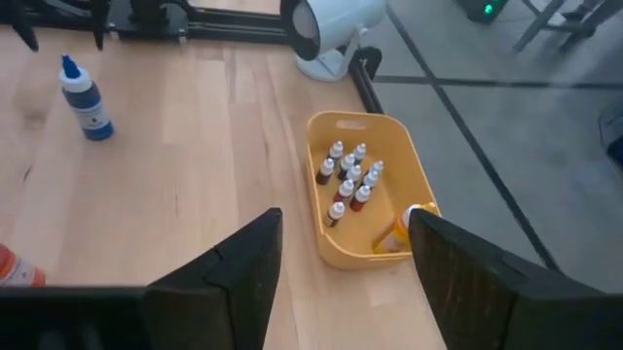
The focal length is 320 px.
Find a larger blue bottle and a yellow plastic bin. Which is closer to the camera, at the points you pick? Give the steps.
Larger blue bottle: at (81, 91), depth ≈ 35.4 cm
Yellow plastic bin: at (401, 191), depth ≈ 43.5 cm
Compare the depths: 35.4 < 43.5
Closer to the camera: larger blue bottle
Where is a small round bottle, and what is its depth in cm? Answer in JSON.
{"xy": [325, 170], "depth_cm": 42.7}
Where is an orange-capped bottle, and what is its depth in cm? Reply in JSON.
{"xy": [20, 275], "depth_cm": 27.6}
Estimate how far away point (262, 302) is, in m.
0.082
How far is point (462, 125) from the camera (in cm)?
195.6
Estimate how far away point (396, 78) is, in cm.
207.9
